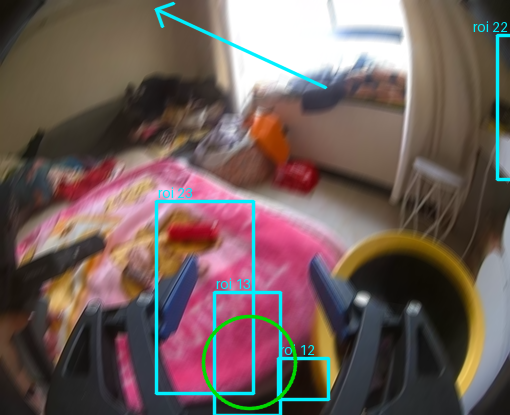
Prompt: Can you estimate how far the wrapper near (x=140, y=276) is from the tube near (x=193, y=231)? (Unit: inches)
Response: 4.9

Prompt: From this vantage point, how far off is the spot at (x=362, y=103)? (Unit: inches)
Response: 40.6

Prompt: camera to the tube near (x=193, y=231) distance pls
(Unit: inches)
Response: 13.3

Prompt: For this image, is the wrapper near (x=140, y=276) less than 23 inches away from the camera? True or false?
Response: true

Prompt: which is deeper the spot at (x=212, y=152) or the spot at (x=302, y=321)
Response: spot at (x=212, y=152)

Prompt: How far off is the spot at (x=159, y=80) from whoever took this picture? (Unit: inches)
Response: 54.6

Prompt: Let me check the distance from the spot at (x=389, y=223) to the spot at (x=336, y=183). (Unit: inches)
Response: 23.2

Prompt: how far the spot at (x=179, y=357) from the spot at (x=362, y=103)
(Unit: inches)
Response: 58.5

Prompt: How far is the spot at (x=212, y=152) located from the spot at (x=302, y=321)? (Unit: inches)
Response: 56.0

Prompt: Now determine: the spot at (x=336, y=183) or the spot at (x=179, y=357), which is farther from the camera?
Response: spot at (x=336, y=183)

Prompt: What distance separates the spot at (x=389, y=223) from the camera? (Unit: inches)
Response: 39.8

